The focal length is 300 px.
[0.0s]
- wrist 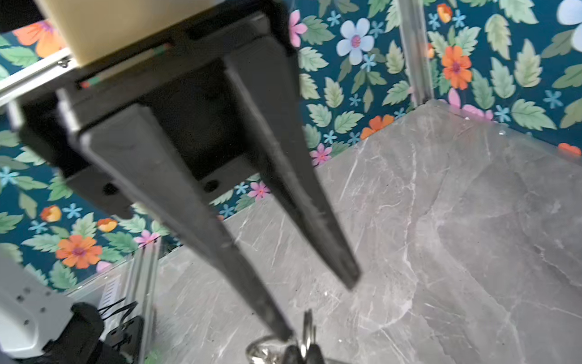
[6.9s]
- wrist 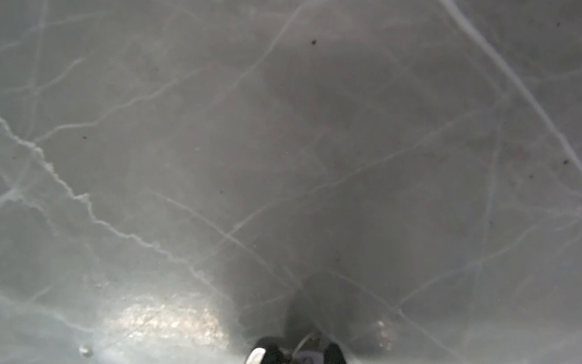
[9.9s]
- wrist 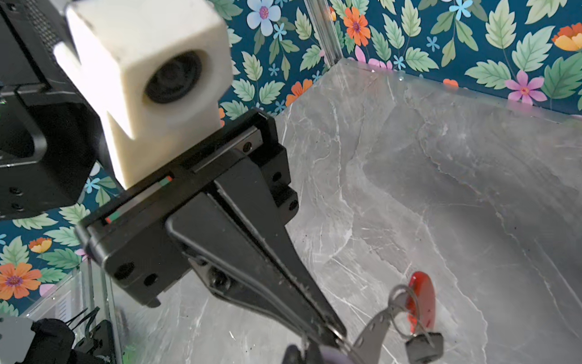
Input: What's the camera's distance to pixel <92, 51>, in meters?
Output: 0.074 meters
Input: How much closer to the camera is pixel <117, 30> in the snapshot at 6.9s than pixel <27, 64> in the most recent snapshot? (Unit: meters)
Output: 0.059 meters
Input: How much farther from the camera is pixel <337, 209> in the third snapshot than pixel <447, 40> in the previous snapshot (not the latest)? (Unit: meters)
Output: 0.404 meters
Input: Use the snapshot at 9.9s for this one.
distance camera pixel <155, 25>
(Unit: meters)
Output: 0.074 meters
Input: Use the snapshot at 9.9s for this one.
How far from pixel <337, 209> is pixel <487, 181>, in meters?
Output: 0.216 meters
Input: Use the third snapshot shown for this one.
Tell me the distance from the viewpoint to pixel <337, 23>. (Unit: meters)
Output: 0.748 meters
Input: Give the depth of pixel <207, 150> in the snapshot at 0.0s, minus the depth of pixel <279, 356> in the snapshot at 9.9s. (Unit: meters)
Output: -0.262 meters
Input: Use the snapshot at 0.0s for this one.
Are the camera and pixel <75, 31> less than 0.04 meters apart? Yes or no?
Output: no
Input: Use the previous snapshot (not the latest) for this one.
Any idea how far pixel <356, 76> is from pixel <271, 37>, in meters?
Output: 0.027 meters
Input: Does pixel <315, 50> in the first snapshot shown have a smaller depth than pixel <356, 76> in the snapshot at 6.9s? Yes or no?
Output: no
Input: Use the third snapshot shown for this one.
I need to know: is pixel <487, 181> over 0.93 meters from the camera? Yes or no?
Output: no
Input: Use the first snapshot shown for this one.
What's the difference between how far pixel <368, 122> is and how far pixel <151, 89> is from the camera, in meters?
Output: 0.675 meters
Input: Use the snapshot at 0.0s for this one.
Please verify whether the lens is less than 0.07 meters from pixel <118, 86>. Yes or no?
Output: no
